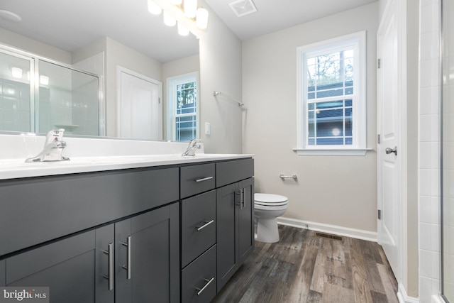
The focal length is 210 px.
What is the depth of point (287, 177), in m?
2.50
